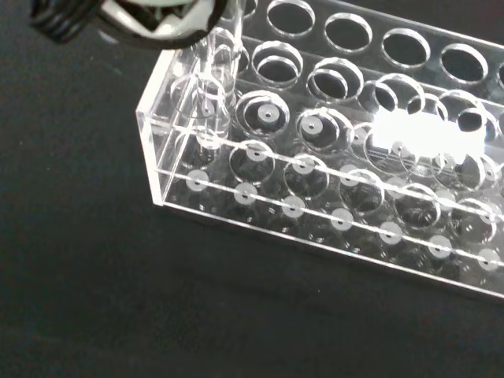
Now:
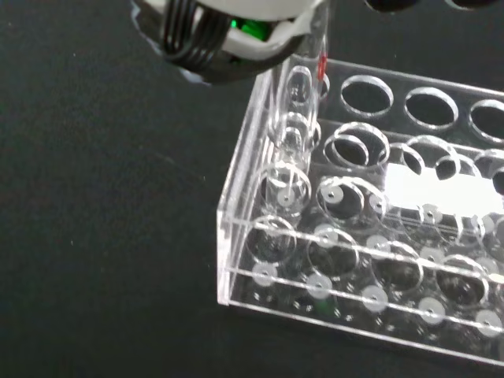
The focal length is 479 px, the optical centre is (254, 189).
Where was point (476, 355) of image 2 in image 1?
[379, 257]
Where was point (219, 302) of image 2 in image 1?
[154, 202]
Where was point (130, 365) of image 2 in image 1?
[69, 251]
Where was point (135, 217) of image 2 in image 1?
[82, 123]
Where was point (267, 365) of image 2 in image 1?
[193, 257]
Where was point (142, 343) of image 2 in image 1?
[81, 234]
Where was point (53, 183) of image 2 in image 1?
[6, 88]
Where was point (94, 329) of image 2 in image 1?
[38, 219]
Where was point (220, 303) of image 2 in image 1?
[155, 203]
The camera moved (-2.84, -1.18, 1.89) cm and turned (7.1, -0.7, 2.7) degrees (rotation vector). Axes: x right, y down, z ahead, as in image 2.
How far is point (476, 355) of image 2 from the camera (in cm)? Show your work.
Same point in image 1: (379, 257)
Lens distortion: small
With the camera's turn undone = (379, 257) rotated by (-7.1, 0.7, -2.7) degrees = (393, 313)
Shift in x = 393 - 476 = -83 px
Pixels from centre = 393 - 254 = 139 px
Depth = (focal length × move right - pixels from centre × move ahead) / shift = (479 × (-2.84) - 139 × 1.89) / (-83) = (-1360.36 - 262.71) / (-83) = -1623.07 / (-83) = 19.6 cm
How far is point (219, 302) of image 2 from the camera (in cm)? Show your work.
Same point in image 1: (154, 202)
Lens distortion: small
With the camera's turn undone = (154, 202) rotated by (-7.1, 0.7, -2.7) degrees = (161, 266)
Shift in x = 161 - 219 = -58 px
Pixels from centre = 161 - 254 = -93 px
Depth = (focal length × move right - pixels from centre × move ahead) / shift = (479 × (-2.84) - (-93) × 1.89) / (-58) = (-1360.36 - (-175.77)) / (-58) = -1184.59 / (-58) = 20.4 cm
